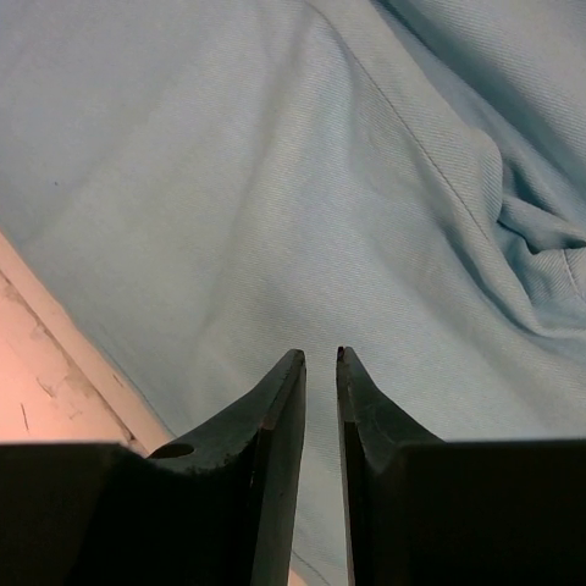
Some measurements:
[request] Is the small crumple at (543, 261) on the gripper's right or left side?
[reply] right
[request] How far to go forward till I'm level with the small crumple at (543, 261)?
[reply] 7.0 centimetres
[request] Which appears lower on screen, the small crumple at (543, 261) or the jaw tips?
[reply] the jaw tips
